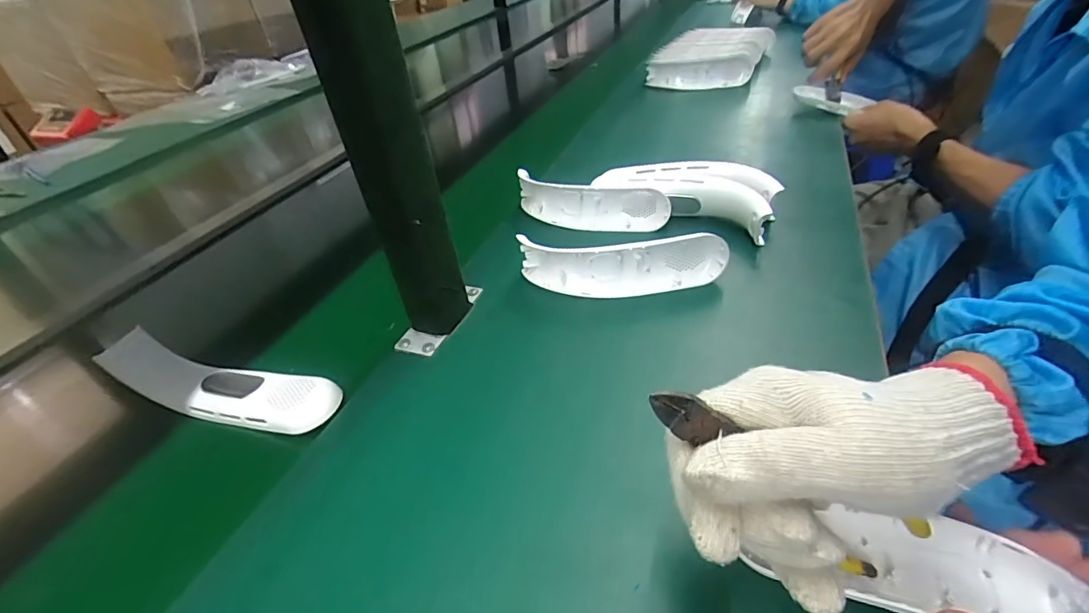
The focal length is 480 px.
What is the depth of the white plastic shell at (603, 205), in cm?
57.3
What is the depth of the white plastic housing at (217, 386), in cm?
39.8
